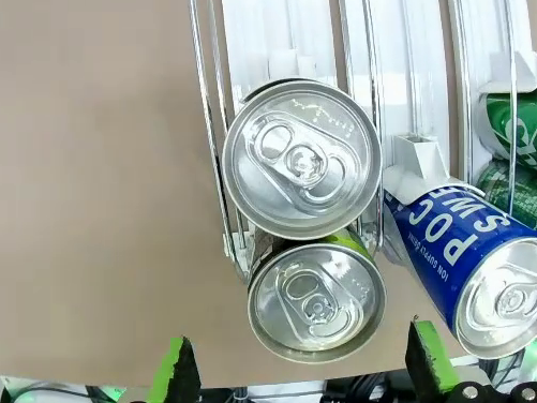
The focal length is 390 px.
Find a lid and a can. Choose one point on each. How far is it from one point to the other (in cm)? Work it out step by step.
Lid: pixel (317, 298), depth: about 13.8 cm
Can: pixel (302, 159), depth: about 12.1 cm
Difference in the image plane: about 4.8 cm
Depth difference = 13.8 - 12.1 = 1.7 cm
Distance = sqrt(difference in the image plane^2 + depth difference^2) = sqrt(4.8^2 + 1.7^2) = 5.1 cm
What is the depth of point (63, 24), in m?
0.212
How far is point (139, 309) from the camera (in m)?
0.284
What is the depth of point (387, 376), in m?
0.474
